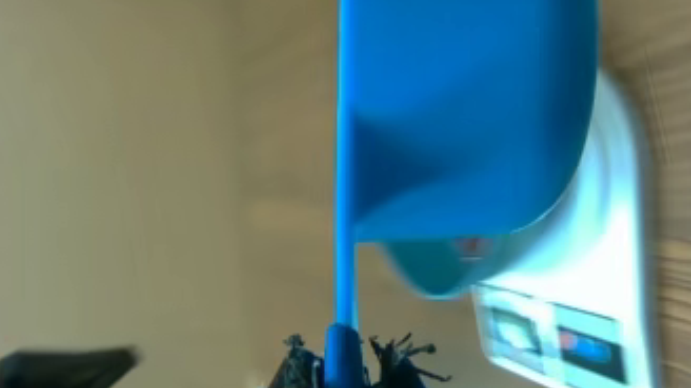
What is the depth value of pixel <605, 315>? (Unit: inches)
Approx. 15.6 inches
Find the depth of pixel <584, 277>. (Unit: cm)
Approx. 40.7 centimetres
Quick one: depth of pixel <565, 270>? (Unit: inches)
Approx. 16.4 inches
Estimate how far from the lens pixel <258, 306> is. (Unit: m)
Approx. 1.162 metres
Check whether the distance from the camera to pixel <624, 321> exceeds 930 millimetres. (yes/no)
No
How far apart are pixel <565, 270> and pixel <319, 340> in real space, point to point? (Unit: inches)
Approx. 21.0 inches
